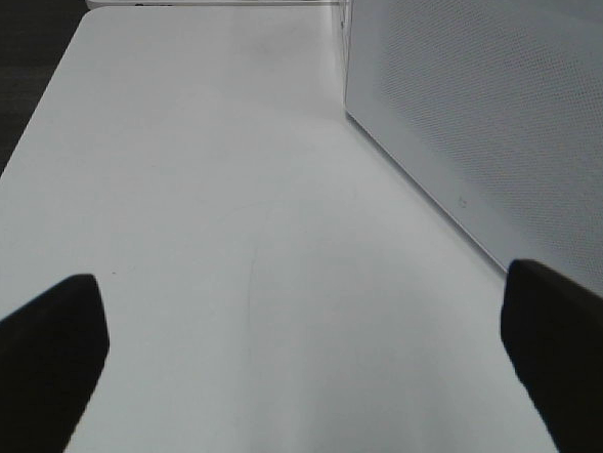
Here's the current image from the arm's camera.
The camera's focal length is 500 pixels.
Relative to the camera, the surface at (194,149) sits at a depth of 0.517 metres.
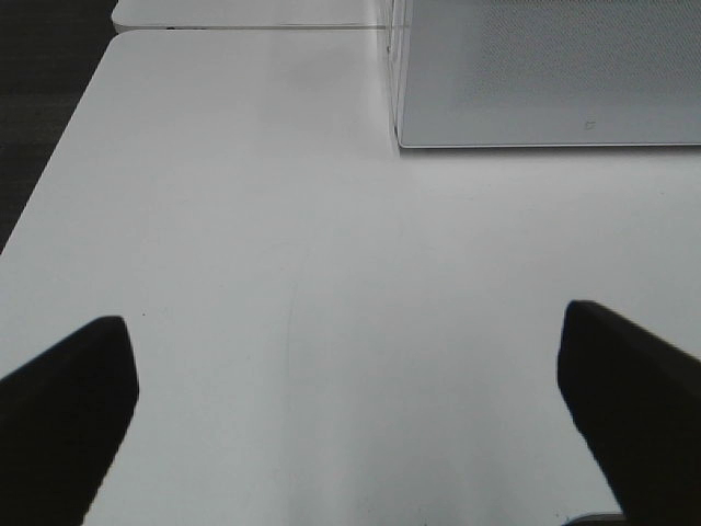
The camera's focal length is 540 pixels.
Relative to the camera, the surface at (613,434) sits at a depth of 0.103 metres.
